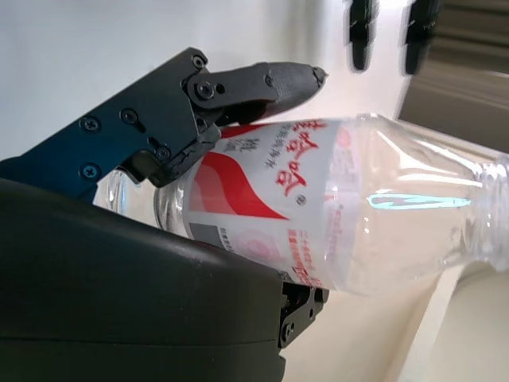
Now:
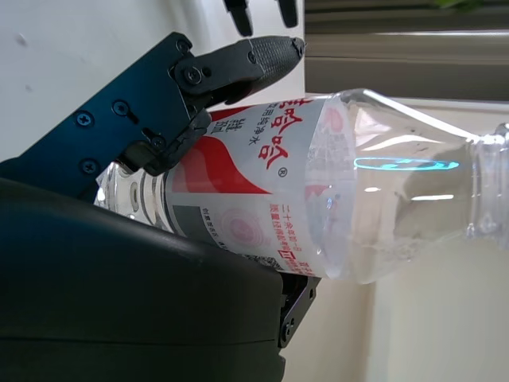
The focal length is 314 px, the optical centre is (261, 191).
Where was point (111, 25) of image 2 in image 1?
[233, 52]
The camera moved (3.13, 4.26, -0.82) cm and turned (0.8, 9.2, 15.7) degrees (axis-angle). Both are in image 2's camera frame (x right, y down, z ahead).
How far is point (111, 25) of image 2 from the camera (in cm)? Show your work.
Match in image 1: (233, 52)
Lens distortion: small
With the camera's turn undone = (233, 52) rotated by (-0.8, -9.2, -15.7) degrees = (144, 72)
Parallax in y = 72 - 25 = 47 px
Pixels from centre = 72 - 191 = -119 px
Depth = (focal length * move down - pixels from centre * move ahead) / parallax = (314 * 4.26 - (-119) * (-0.82)) / 47 = (1337.64 - 97.58) / 47 = 1240.06 / 47 = 26.4 cm
